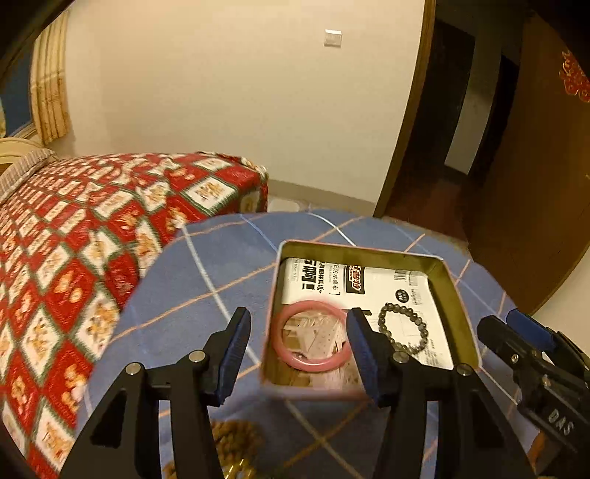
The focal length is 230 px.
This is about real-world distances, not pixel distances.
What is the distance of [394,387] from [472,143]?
11.057ft

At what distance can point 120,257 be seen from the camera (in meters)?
0.24

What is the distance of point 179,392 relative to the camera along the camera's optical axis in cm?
5.1

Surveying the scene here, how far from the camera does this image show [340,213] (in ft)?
1.15

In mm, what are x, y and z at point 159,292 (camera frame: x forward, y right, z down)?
(211, -150, 42)

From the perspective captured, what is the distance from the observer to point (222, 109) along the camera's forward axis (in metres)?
1.13

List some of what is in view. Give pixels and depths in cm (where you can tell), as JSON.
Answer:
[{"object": "blue checked table", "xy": [207, 280], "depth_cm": 23.4}, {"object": "tin", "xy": [455, 295], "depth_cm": 20.4}, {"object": "pink bangle", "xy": [312, 341]}, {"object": "bead bracelet", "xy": [404, 328]}]

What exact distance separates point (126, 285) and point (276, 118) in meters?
1.23

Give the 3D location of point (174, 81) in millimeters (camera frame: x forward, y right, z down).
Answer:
(990, -795, -1126)

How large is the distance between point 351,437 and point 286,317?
0.13 meters

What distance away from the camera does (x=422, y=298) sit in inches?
9.83

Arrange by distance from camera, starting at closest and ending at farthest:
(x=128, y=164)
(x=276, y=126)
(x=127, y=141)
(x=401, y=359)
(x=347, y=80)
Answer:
(x=401, y=359) < (x=128, y=164) < (x=347, y=80) < (x=276, y=126) < (x=127, y=141)

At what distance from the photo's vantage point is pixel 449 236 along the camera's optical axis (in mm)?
1429

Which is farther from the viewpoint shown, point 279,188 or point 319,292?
point 279,188

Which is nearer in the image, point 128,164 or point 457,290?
point 457,290

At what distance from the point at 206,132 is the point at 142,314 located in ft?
4.71

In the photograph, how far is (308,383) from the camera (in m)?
0.18

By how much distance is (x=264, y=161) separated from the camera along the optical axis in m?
1.35
